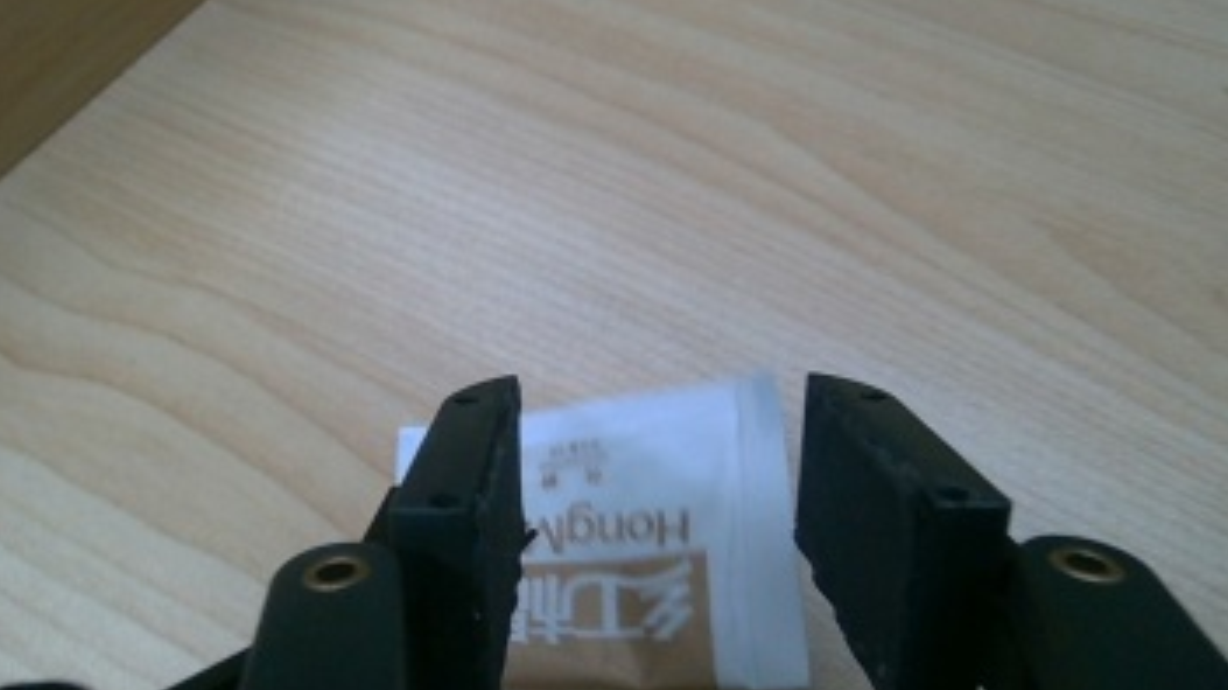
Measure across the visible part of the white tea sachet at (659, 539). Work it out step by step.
Actual size ~ 4.6 cm
Endpoints: (659, 394), (659, 688)
Apparent size = 688 - 394 = 294 px
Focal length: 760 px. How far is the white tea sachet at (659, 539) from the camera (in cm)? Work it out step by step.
Depth = focal length * actual size / apparent size = 760 * 4.6 / 294 = 11.9 cm
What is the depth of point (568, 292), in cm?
15.7
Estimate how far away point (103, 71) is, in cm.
18.8
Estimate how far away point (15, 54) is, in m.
0.170
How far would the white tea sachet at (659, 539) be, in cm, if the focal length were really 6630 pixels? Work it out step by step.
Depth = focal length * actual size / apparent size = 6630 * 4.6 / 294 = 103.7 cm
